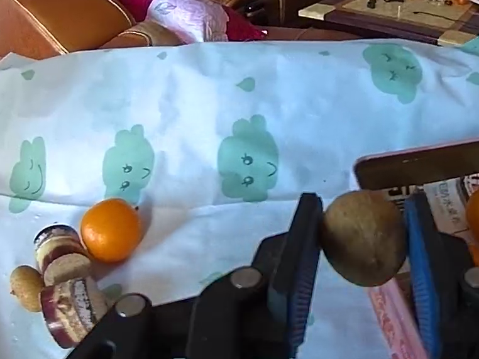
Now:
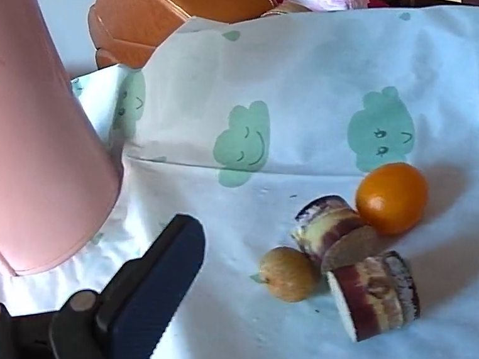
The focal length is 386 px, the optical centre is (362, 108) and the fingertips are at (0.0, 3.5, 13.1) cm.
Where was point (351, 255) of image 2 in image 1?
[65, 277]
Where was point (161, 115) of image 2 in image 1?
out of view
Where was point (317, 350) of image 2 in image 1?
[47, 353]
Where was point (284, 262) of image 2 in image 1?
[22, 278]
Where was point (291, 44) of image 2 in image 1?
[70, 82]
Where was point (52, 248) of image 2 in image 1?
out of view
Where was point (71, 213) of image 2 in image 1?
out of view
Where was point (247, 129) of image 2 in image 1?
[32, 161]
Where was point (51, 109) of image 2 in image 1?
out of view
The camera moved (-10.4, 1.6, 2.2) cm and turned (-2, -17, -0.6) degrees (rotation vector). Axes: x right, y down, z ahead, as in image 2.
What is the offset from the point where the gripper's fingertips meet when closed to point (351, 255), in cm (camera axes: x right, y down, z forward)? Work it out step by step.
Match in image 1: (65, 277)
Lens distortion: too large to triangulate
Depth by eye ≈ 16.4 cm
Right of the camera ≈ -0.5 cm
Down from the camera ≈ 6.6 cm
From the fingertips = (right, down, depth) − fingertips = (-0.5, 6.6, 16.4) − (0.0, 3.5, 13.1) = (-0.5, 3.1, 3.3) cm
If I closed now, would that point be between the fingertips? no
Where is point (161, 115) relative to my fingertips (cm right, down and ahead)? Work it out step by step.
Match in image 1: out of view, so can't triangulate
Depth by eye ≈ 27.2 cm
Right of the camera ≈ -15.7 cm
Down from the camera ≈ 0.6 cm
From the fingertips = (right, down, depth) − fingertips = (-15.7, 0.6, 27.2) − (0.0, 3.5, 13.1) = (-15.7, -2.9, 14.1) cm
If I closed now, would that point be between the fingertips? no
